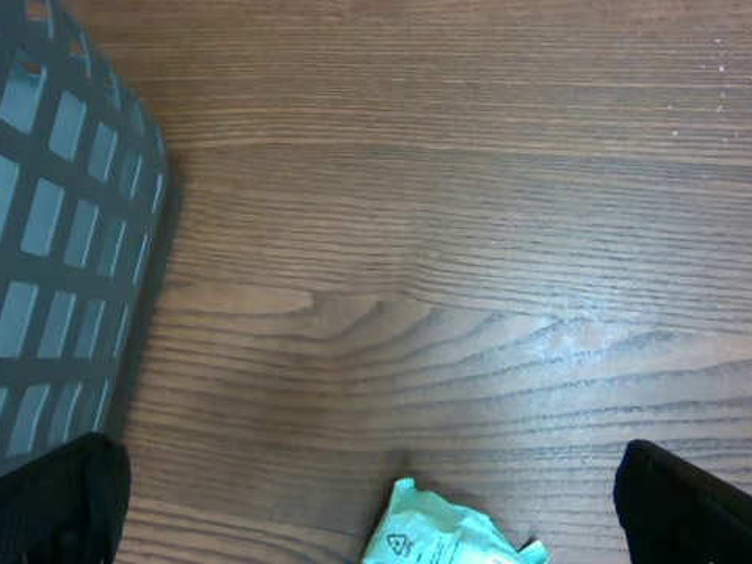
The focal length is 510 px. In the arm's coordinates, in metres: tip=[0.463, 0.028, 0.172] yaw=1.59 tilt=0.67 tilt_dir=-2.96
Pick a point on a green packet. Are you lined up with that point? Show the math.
Green packet: pixel (431, 531)
Where the gripper would land if lowered straight down: (405, 414)
Offset right in the picture ≈ 0.013 m
Offset up in the picture ≈ -0.051 m
Picture right, in the arm's axes = (cos(yaw), sin(yaw)) = (cos(1.59), sin(1.59)) = (-0.019, 1.000)
Picture up, in the arm's axes = (-sin(yaw), cos(yaw)) = (-1.000, -0.019)
Move = offset right × picture right + offset up × picture up = 0.013 × (-0.019, 1.000) + (-0.051) × (-1.000, -0.019) = (0.051, 0.014) m
New position = tip + move = (0.463, 0.028) + (0.051, 0.014) = (0.514, 0.042) m
Distance to move = √(0.051² + 0.014²) = 0.053 m
Lined up (within 0.02 m)? 0.053 ≥ 0.02, so no
